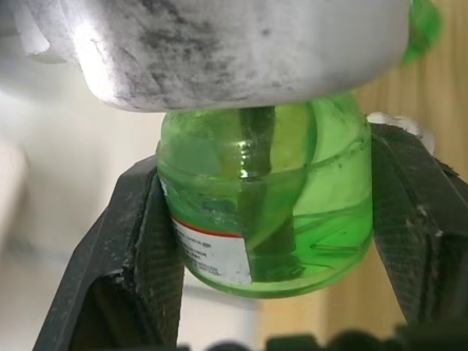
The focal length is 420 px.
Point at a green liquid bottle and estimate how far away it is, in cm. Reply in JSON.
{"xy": [265, 210], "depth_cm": 7.0}
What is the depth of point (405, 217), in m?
0.068
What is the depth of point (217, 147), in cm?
6.9
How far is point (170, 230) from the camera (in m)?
0.080
